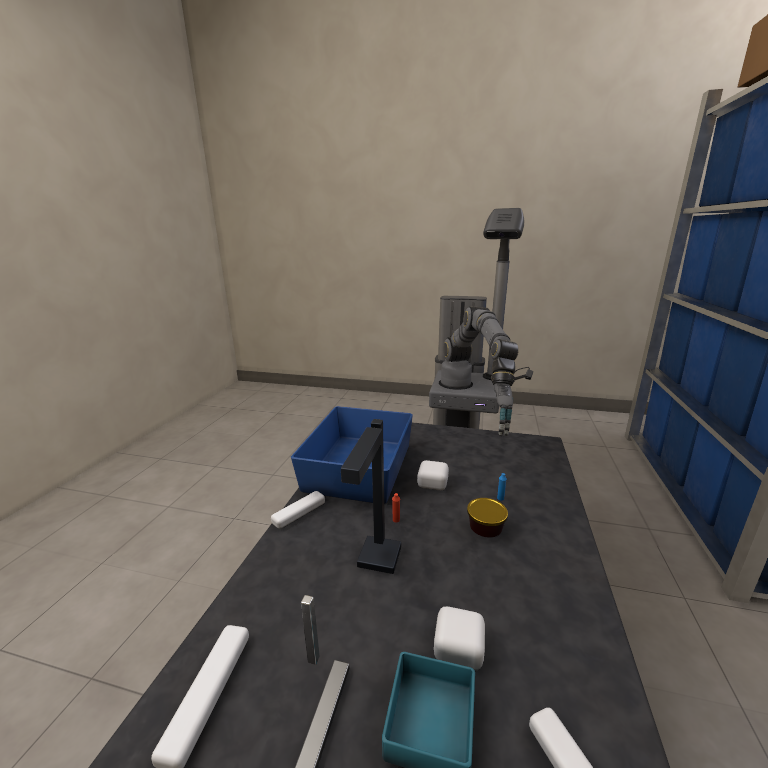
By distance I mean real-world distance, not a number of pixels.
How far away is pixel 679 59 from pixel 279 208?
3.139 meters

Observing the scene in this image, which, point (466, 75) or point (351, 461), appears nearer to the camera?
point (351, 461)

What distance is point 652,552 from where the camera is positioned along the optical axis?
2004mm

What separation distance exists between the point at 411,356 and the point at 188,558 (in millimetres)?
2499

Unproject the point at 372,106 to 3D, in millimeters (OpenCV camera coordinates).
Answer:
(-92, -2217, 3185)

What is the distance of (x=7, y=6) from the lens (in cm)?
213.3

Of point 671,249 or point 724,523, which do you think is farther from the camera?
point 671,249

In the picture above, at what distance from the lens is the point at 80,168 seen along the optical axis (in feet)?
8.438

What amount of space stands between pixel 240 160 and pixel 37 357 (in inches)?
92.08

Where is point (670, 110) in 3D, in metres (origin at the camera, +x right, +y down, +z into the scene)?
(1.977, -1.887, 2.750)

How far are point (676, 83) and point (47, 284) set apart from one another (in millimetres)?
4283

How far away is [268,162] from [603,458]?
3.659 meters

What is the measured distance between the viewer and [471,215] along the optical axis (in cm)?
328.4

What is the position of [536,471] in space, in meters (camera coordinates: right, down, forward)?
(0.502, 0.288, 1.313)

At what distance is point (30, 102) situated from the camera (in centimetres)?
227.1

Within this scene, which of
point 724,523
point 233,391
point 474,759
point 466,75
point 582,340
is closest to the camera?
point 474,759

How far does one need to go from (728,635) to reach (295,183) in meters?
4.030

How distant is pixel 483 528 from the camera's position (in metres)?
1.022

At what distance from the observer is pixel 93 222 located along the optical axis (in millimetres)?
2683

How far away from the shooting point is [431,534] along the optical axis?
1047 mm

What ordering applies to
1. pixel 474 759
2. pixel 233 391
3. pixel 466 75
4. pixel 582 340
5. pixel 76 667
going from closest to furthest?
pixel 474 759
pixel 76 667
pixel 466 75
pixel 582 340
pixel 233 391

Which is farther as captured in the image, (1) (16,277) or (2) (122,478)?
(2) (122,478)

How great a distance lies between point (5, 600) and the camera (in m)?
1.788
